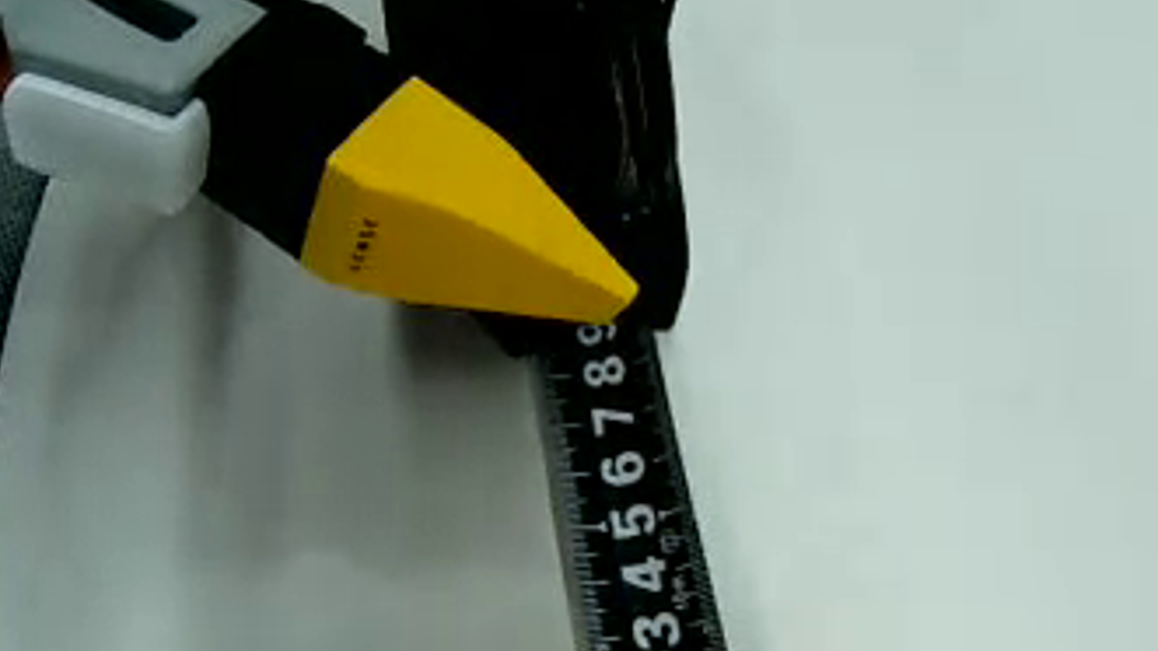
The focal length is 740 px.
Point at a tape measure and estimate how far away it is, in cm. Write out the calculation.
Pixel: (652, 638)
Endpoints: (573, 585), (703, 557)
Size in pixels = √((703 - 573)² + (585 - 557)²) = 133 px
True size ≈ 2.1 cm
Distance = focal length × true size / size in pixels = 740 × 2.1 / 133 = 11.7 cm
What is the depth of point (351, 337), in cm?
15.9
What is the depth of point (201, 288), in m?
0.167
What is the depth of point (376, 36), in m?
0.205
